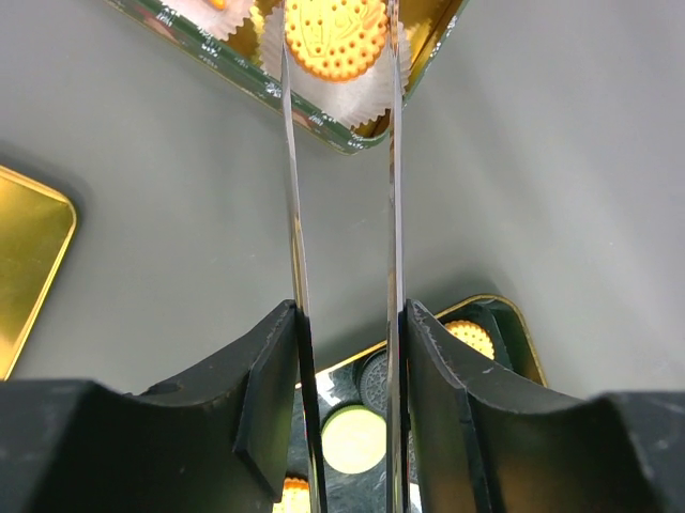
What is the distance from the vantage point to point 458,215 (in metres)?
0.274

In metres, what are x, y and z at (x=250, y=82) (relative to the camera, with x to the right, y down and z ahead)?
(-0.050, -0.090, 0.215)

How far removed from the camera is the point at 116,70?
0.223 m

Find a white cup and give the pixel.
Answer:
(353, 102)

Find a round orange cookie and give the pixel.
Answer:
(334, 36)

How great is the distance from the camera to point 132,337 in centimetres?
24.3

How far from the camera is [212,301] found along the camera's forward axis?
250 mm

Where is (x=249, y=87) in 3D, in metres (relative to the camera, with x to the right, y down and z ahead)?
(-0.052, -0.091, 0.222)

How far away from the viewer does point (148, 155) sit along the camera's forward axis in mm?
232

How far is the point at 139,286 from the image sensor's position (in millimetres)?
240

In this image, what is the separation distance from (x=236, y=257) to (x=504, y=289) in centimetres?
18.1

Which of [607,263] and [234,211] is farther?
[607,263]

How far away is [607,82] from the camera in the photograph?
282 millimetres

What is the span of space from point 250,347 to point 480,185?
21.8 cm

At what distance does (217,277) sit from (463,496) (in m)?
0.204

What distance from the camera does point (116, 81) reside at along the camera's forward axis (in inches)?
8.80

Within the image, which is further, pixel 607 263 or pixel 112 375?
pixel 607 263

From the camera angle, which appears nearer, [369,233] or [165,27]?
[165,27]

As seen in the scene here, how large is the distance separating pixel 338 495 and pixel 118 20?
31.7 cm
